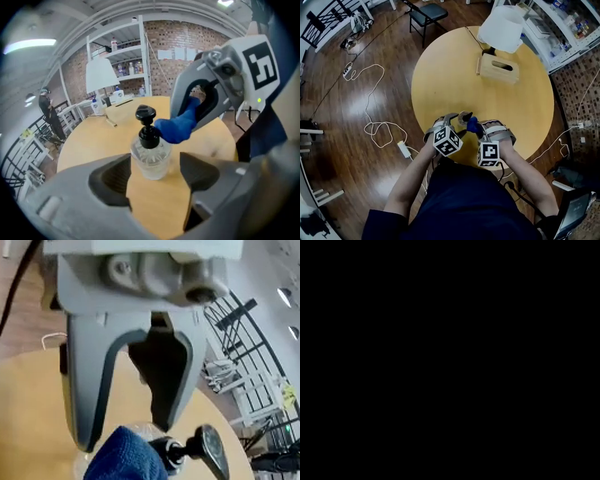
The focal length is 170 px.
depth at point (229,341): 11.5 ft.
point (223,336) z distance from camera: 11.9 ft.
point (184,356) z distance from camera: 0.4 ft.
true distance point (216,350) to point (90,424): 10.9 ft.
